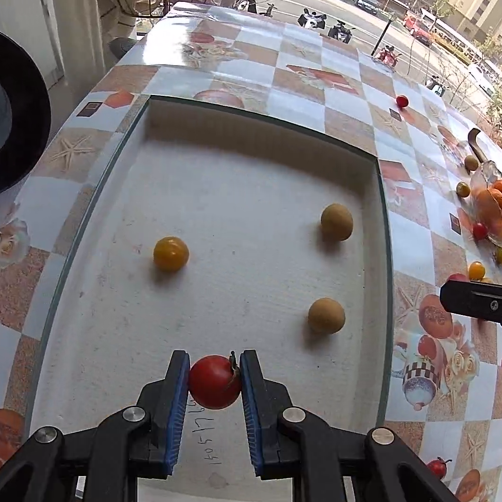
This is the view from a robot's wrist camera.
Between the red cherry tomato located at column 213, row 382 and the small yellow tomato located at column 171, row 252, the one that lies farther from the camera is the small yellow tomato.
